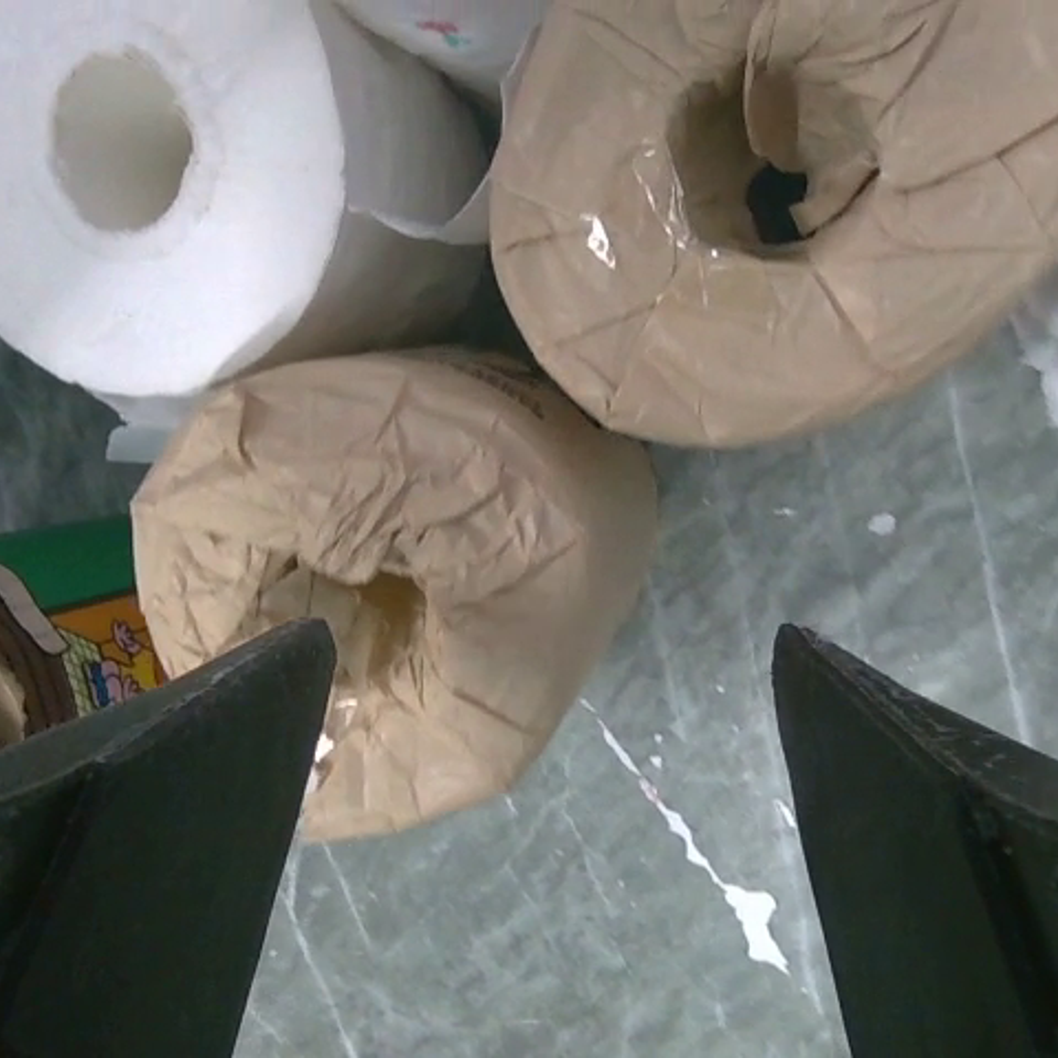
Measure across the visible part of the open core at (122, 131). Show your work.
Real size ~ 3.6 cm
Opposite edges: (122, 54), (122, 230)
Size in pixels = 230 - 54 = 176 px
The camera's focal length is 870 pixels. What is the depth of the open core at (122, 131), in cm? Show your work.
Distance from the camera = focal length * real size / size in pixels = 870 * 3.6 / 176 = 17.8 cm
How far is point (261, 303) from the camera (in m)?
0.19
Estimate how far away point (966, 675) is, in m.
0.27
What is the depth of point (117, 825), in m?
0.08
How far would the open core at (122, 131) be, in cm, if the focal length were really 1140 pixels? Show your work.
Distance from the camera = focal length * real size / size in pixels = 1140 * 3.6 / 176 = 23.3 cm
